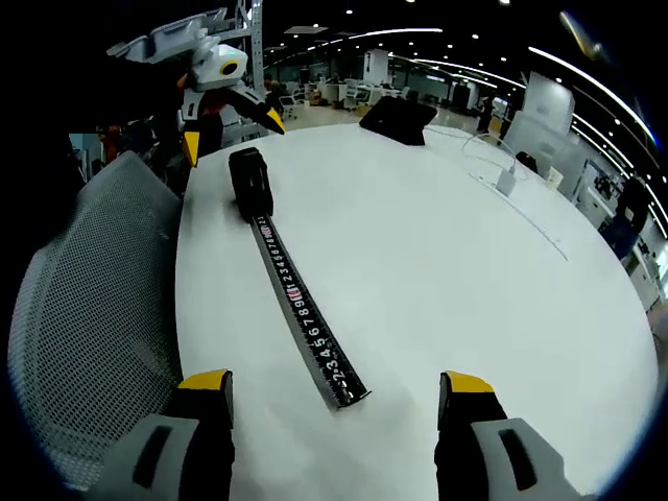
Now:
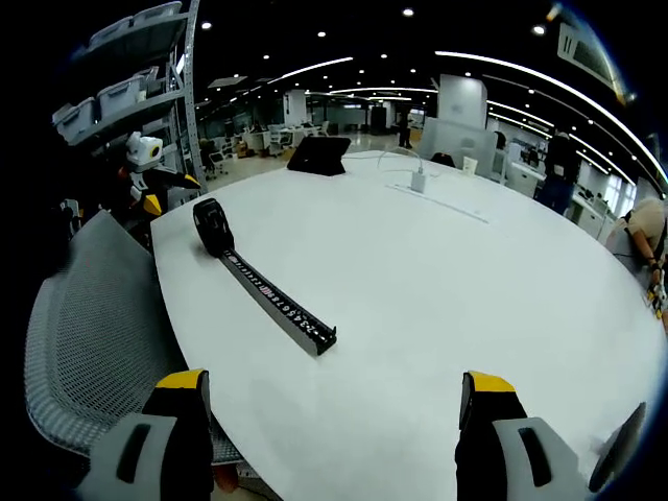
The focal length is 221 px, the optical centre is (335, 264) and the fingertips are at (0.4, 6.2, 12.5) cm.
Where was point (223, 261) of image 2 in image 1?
[254, 230]
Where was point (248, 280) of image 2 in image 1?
[274, 265]
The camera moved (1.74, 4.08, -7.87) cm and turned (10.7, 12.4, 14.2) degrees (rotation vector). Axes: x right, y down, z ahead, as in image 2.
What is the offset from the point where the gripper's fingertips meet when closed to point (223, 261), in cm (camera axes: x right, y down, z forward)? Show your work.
Match in image 1: (254, 230)
Lens distortion: small
Corrected for the turn = (254, 230) rotated by (-10.7, -12.4, -14.2) degrees = (193, 299)
Shift in y = 299 - 261 = 38 px
Pixels from centre = 299 - 264 = 35 px
Depth = (focal length × move down - pixels from centre × move ahead) / shift = (221 × 4.08 - 35 × (-7.87)) / 38 = (901.68 - (-275.45)) / 38 = 1177.13 / 38 = 31.0 cm
Right of the camera ≈ -17.2 cm
Down from the camera ≈ -0.5 cm
Offset = (right, down, depth) - fingertips = (-17.2, -0.5, 31.0) - (0.4, 6.2, 12.5) = (-17.6, -6.7, 18.5) cm
Would closing now pinch that exact spot? no
